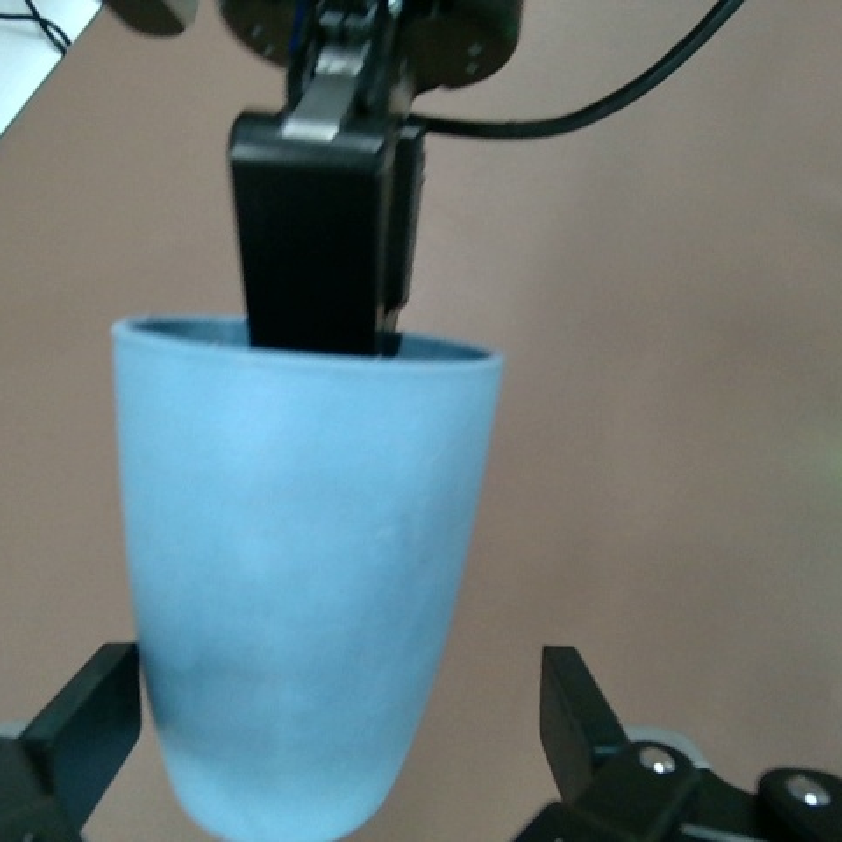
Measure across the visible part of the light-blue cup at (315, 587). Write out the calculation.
Actual span ≈ 6.9 cm
Edges: (129, 569), (455, 601)
Apparent span = sqrt((455 - 129)^2 + (601 - 569)^2) = 328 px
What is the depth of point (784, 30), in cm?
77.7
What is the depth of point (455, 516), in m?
0.14
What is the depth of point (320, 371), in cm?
11.5
